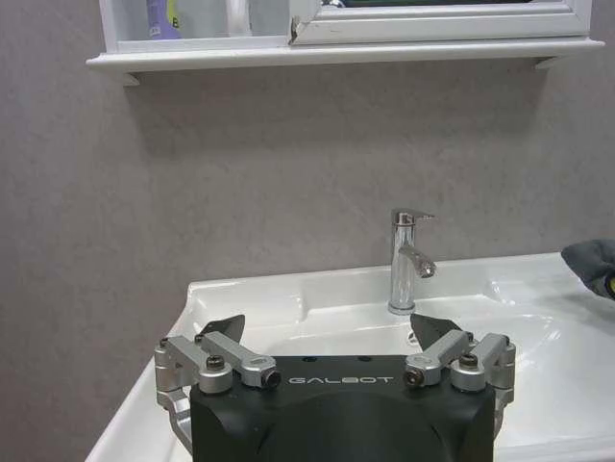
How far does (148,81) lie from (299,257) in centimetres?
41.4

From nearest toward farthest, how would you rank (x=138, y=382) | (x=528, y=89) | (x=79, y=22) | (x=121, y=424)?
(x=121, y=424) < (x=138, y=382) < (x=79, y=22) < (x=528, y=89)

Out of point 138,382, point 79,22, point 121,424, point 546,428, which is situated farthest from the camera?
point 79,22

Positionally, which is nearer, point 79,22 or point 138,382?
point 138,382

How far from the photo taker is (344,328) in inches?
25.83

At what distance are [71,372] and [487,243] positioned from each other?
0.872 m

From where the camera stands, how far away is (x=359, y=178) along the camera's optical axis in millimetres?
719

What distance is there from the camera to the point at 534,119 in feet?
2.392

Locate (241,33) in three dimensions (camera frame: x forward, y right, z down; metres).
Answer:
(0.578, -0.104, -0.313)

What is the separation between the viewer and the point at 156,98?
0.662 metres

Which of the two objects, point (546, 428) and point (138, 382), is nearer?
point (138, 382)

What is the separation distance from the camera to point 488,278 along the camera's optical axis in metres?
0.743

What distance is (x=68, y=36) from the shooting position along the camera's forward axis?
63.5cm

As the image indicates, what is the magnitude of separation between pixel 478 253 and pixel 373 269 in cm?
22.3

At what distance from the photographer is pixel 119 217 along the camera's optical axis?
69.4cm

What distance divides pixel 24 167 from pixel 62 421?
506 millimetres

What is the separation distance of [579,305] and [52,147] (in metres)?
0.977

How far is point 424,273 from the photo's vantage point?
569 millimetres

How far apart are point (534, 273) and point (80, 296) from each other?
88.2 centimetres

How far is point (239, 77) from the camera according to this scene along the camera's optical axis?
0.666 metres

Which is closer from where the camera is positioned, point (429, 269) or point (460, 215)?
point (429, 269)

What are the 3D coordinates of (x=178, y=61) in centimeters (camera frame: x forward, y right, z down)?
(54.7, -19.1, -25.5)

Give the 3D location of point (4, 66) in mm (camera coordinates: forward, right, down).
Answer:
(636, -517, -287)
